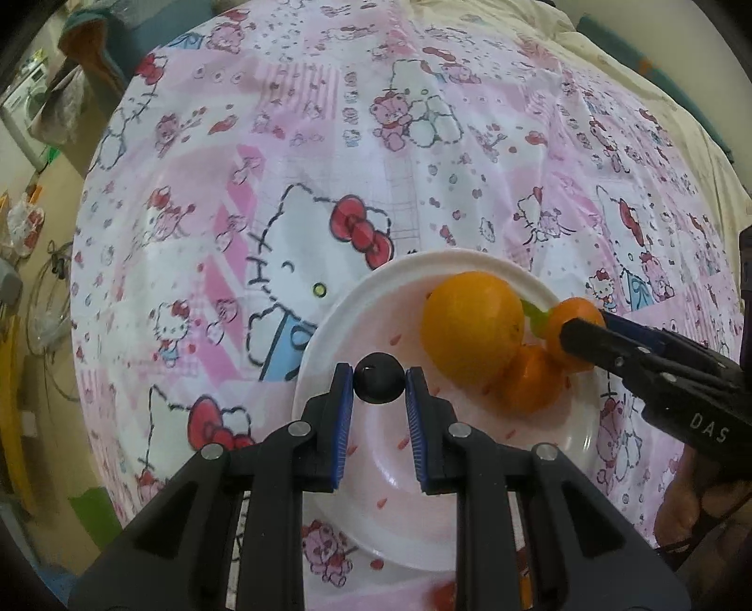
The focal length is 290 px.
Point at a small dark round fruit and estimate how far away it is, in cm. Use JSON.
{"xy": [379, 383], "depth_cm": 11.7}
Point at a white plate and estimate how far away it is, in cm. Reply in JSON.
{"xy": [329, 325], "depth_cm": 15.1}
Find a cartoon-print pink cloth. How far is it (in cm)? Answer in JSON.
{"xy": [329, 141], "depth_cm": 21.2}
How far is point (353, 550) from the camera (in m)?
0.125
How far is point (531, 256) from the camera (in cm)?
20.2
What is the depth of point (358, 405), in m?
0.159
